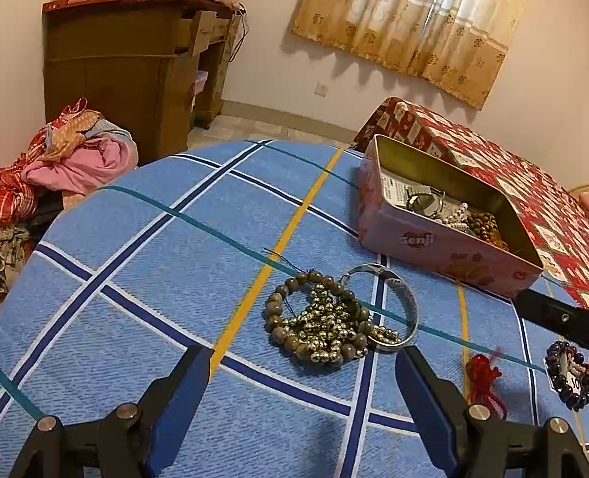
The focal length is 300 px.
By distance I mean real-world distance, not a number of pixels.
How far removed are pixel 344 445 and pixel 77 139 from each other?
3.457 ft

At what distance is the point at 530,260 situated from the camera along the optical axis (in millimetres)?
255

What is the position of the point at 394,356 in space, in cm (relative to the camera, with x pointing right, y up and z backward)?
(6.2, -7.2, -17.1)

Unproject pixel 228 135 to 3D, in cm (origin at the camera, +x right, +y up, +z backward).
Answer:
(-40.5, 64.4, -178.2)

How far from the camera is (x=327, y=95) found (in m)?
2.00

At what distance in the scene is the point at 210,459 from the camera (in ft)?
0.32

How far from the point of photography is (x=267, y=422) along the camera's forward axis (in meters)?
0.12

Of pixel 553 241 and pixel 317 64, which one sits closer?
pixel 553 241

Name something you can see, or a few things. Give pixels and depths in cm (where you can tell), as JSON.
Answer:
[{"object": "bangle", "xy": [390, 305]}, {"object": "tin", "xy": [442, 245], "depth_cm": 23.2}]

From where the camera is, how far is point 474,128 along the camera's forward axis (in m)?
2.03

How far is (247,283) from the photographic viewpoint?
0.595 ft

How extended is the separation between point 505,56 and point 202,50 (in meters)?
2.13

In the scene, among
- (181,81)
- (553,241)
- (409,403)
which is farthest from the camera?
(181,81)

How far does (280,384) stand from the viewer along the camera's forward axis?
13.9 cm

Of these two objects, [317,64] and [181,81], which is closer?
[181,81]

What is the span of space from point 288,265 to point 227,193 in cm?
8.3

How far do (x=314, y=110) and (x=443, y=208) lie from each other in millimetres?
1952

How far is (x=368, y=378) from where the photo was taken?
155mm
